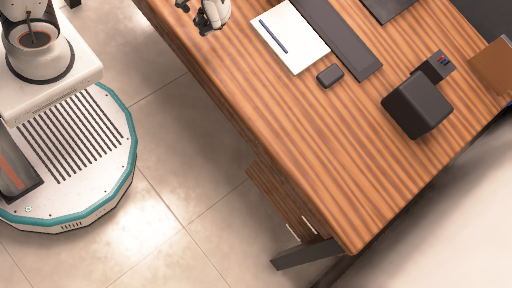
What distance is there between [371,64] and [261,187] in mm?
659

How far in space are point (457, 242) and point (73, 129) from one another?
1.417m

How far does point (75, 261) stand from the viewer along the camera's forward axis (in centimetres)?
185.2

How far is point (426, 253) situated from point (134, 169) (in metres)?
1.192

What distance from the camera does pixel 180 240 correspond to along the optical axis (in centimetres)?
198.9

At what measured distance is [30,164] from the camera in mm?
1676

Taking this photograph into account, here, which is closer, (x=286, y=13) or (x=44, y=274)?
(x=286, y=13)

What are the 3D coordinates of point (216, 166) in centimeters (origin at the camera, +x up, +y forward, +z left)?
(-10.5, 214.7, 18.5)

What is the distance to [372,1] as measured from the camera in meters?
1.719

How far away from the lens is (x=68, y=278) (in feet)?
5.985

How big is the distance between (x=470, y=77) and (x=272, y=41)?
0.792m

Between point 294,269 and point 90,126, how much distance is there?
1.078 metres

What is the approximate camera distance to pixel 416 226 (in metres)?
1.881

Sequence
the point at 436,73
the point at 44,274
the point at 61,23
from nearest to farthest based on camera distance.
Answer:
the point at 61,23 → the point at 436,73 → the point at 44,274

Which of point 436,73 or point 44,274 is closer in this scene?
point 436,73

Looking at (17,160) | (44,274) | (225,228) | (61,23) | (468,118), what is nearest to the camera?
(61,23)

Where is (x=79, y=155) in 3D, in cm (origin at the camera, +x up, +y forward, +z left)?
(-4.4, 174.0, 66.9)

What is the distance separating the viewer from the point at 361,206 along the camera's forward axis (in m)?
1.435

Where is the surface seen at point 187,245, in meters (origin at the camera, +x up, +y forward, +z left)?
(-0.440, 1.990, 0.297)

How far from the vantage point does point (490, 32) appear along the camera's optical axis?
2.108 meters

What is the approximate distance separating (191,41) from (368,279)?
3.532 ft

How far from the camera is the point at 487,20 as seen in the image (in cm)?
208.7

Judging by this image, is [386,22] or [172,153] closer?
[386,22]
